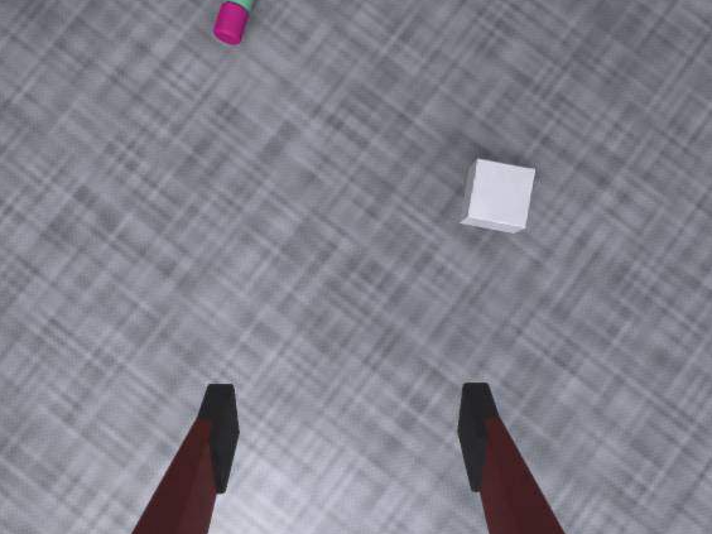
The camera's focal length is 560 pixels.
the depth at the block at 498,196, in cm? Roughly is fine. Estimated at 23 centimeters.
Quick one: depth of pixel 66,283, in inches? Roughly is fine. Around 10 inches.
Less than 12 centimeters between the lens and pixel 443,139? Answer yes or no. No
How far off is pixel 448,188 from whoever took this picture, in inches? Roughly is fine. Maybe 10 inches.
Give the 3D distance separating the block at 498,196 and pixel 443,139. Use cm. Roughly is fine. I get 4 centimeters.
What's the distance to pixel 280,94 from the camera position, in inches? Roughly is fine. 10 inches from the camera.
